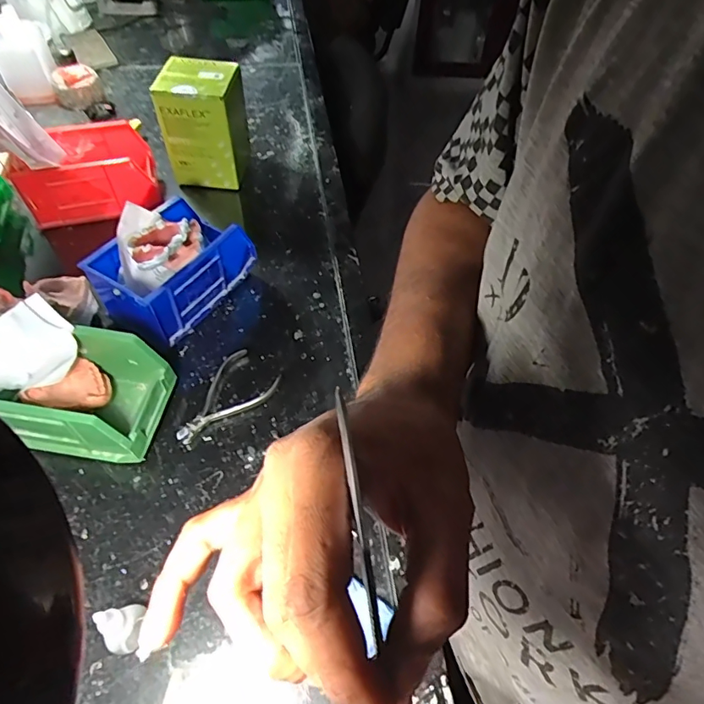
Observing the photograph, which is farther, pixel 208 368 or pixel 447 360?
pixel 208 368

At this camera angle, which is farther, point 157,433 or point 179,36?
point 179,36

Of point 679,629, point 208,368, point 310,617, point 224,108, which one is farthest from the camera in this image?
point 224,108

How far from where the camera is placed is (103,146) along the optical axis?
27.26 inches

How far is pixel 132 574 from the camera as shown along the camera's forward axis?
0.43m

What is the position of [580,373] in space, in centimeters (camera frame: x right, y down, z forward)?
(9.3, 0.9, 20.1)

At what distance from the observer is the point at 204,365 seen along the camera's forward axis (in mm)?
558

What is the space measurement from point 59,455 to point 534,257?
1.573 feet

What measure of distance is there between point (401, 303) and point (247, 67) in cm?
82.2

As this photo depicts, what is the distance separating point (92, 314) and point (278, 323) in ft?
0.69

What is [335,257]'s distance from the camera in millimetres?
665

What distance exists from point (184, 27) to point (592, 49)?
111.2cm

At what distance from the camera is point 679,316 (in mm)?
163

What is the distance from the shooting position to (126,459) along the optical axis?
0.48 meters

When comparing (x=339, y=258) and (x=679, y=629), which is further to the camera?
(x=339, y=258)

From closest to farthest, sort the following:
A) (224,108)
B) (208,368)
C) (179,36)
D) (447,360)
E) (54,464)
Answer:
(447,360)
(54,464)
(208,368)
(224,108)
(179,36)

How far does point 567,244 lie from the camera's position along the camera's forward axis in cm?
19.5

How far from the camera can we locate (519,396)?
0.23 m

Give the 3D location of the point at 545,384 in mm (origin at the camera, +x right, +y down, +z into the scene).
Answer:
(85, 14, 219)

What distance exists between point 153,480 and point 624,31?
48.3 centimetres

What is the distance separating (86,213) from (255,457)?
43.3 centimetres

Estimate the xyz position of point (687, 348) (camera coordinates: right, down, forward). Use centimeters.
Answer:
(11.1, -0.1, 16.4)

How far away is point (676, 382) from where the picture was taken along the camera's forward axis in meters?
0.17
